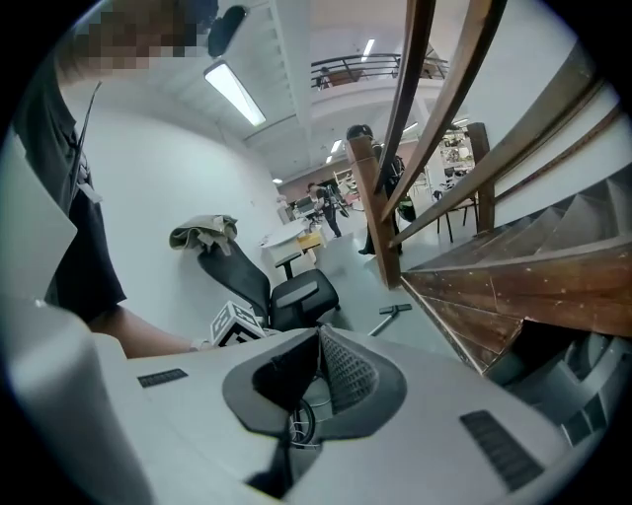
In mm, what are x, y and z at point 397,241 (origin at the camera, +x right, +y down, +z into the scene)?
(549, -84, 945)

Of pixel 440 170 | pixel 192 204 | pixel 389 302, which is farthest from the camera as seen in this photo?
pixel 440 170

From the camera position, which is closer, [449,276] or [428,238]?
[449,276]

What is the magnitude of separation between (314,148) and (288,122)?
1.772m

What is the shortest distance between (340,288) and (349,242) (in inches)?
53.23

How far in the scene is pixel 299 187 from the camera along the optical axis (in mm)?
4752

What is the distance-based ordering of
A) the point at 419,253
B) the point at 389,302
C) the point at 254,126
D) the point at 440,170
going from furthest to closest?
the point at 440,170 → the point at 254,126 → the point at 419,253 → the point at 389,302

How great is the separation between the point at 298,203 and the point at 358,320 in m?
3.953

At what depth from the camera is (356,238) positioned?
2.865 meters

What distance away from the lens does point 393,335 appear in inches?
37.25

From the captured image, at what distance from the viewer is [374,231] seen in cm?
115.6

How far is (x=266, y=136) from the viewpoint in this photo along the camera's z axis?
7.937ft

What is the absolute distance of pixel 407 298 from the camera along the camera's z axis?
117.8 centimetres

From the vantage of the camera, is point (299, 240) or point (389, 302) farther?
point (299, 240)

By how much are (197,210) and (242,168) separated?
148.0cm

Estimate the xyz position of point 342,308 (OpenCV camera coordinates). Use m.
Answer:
(0.249, 0.546, 1.420)

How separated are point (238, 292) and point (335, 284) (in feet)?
4.120

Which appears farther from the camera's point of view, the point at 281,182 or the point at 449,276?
the point at 281,182

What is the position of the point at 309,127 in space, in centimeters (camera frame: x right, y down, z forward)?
(-15.4, -258.5, 252.3)

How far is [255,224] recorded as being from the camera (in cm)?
196.3

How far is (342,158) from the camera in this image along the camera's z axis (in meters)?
4.541

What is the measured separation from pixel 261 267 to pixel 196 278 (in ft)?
2.934

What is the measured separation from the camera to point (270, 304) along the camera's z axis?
1.114 m
